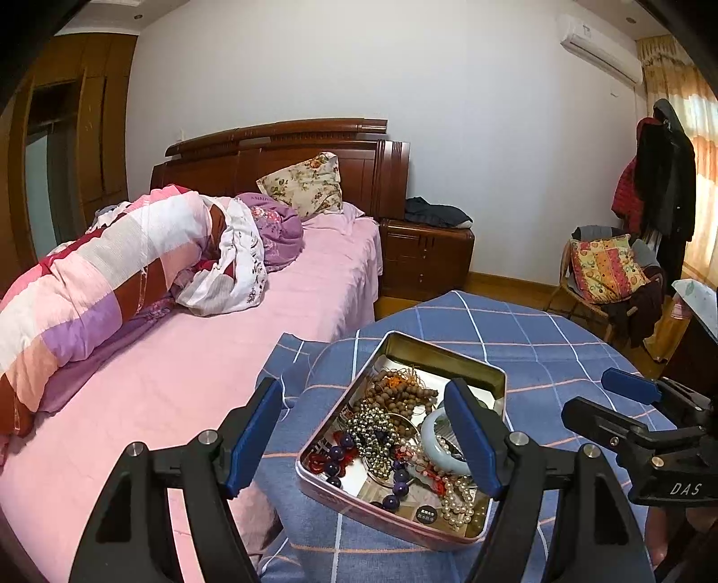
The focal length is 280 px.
Locate a wooden nightstand and estimate the distance from the camera (feet). If it isn't there, say skip.
426,260, 5.0 ft

Which has the larger depth value, the pink metal tin or the surface at 289,103? If it isn't there, say skip.
The farther one is the surface at 289,103.

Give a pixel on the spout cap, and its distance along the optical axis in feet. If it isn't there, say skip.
skip

Does this frame include the blue checked cloth?
Yes

Would the surface at 540,365 be more than 2.4 ft from the camera in this shot?
No

